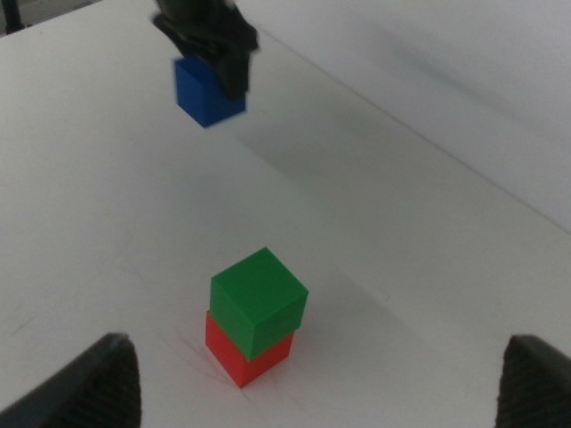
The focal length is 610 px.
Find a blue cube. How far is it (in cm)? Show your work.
Position in the image: (201, 97)
Endpoints: (174, 68), (228, 117)
Span in pixels = sqrt((228 - 174)^2 + (117 - 68)^2) = 73 px
Actual span ≈ 6.5 cm
Depth = focal length * actual span / span in pixels = 610 * 6.5 / 73 = 54.3 cm
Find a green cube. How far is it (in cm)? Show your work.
Position in the image: (258, 292)
Endpoints: (221, 326), (293, 277)
Span in pixels = sqrt((293 - 221)^2 + (326 - 277)^2) = 87 px
Actual span ≈ 6.5 cm
Depth = focal length * actual span / span in pixels = 610 * 6.5 / 87 = 45.6 cm
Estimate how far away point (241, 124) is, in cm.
69.3
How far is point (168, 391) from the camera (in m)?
0.47
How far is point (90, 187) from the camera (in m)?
0.60
